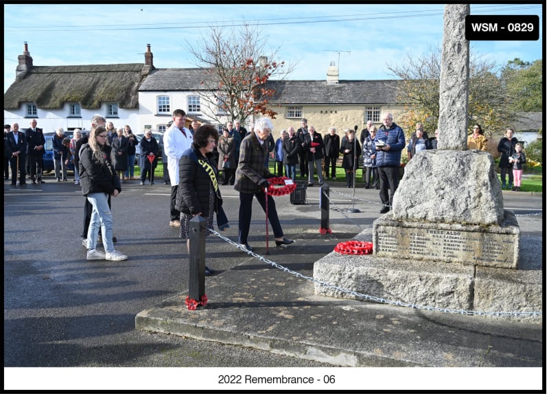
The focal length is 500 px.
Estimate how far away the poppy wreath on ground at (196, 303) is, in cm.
503.1
